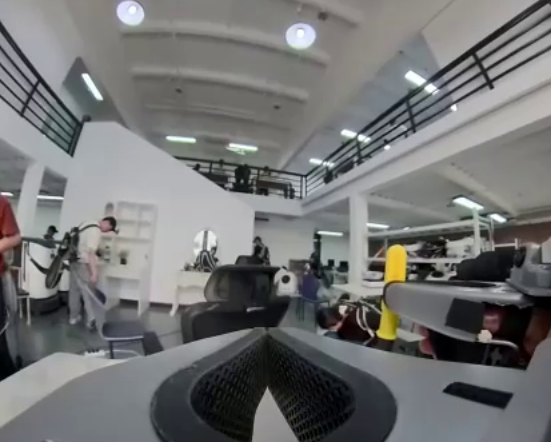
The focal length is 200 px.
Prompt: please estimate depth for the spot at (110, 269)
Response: 2652 millimeters

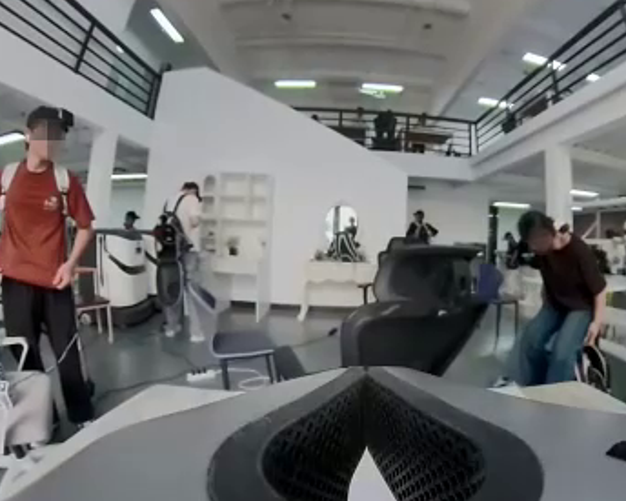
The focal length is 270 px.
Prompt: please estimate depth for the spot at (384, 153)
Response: 4710 millimeters

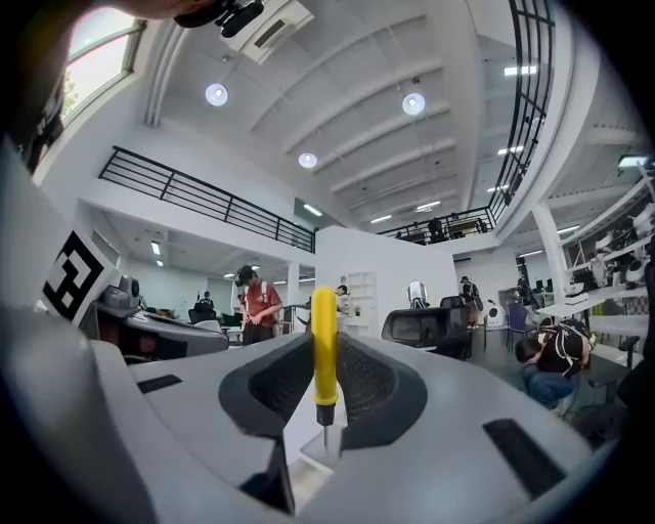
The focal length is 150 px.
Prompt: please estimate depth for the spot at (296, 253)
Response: 4587 millimeters

